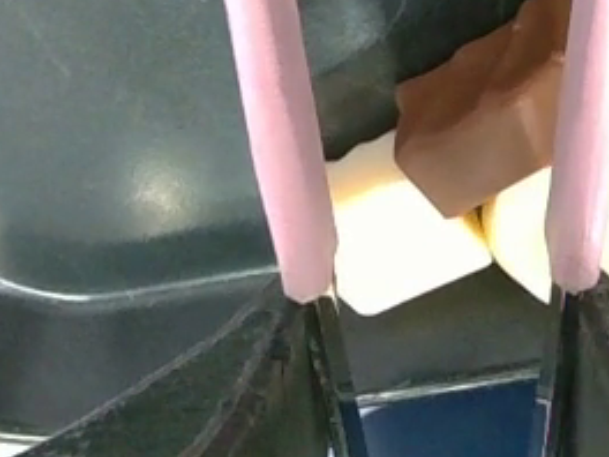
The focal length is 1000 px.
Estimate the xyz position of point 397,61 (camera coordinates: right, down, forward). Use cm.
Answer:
(1.5, -2.7, 15.8)

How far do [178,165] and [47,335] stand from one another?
2.05 inches

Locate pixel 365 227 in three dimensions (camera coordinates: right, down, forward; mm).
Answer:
(10, 0, 163)

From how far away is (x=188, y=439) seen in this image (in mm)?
81

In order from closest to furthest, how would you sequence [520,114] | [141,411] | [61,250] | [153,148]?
1. [141,411]
2. [520,114]
3. [153,148]
4. [61,250]

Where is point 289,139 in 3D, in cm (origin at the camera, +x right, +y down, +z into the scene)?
(-0.1, -0.9, 10.4)

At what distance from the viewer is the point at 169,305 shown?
20.7 cm

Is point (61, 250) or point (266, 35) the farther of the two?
point (61, 250)

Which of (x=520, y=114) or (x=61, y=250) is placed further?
(x=61, y=250)

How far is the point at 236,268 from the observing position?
0.201 meters

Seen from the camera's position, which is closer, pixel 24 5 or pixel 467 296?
pixel 24 5

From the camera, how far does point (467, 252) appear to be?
0.168 m

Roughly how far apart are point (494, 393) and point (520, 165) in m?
0.098

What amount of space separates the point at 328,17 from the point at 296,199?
5.0 centimetres

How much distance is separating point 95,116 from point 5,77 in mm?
15

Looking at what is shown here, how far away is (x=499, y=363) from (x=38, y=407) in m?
0.089

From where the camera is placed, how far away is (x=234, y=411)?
8.7 cm

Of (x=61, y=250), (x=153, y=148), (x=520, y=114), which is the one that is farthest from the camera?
(x=61, y=250)

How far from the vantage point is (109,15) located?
153 mm

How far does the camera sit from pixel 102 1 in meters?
0.151

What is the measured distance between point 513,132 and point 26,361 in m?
0.112

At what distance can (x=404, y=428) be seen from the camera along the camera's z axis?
0.235m

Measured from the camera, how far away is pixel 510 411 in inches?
8.89
